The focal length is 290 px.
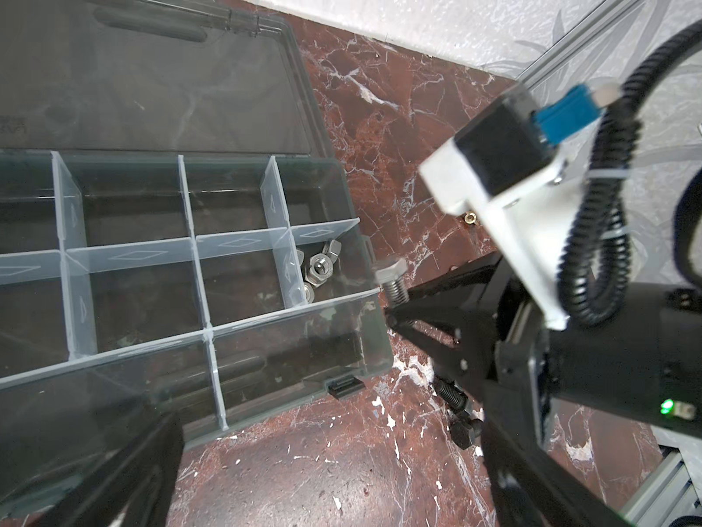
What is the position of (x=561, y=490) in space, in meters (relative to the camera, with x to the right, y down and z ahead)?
(0.046, 0.047, 0.068)

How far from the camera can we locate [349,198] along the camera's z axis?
0.297 meters

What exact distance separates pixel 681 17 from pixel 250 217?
29.30 inches

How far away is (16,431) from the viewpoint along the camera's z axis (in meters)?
0.177

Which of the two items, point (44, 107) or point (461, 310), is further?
point (44, 107)

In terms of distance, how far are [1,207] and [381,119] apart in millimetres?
399

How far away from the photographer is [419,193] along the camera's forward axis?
0.416 metres

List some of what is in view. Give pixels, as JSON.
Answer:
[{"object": "silver hex-head screw", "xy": [391, 276]}]

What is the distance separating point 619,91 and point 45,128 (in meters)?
0.363

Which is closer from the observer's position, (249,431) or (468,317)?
(468,317)

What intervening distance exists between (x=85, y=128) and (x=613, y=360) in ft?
1.247

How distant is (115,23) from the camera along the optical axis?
27.2cm

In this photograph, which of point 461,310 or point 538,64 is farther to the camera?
point 538,64

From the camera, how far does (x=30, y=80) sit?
0.228 meters

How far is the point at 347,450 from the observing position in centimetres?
28.0

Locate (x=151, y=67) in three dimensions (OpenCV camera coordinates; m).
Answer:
(-0.197, -0.181, 0.279)

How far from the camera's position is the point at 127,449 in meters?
0.073

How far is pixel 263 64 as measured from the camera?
1.124 ft
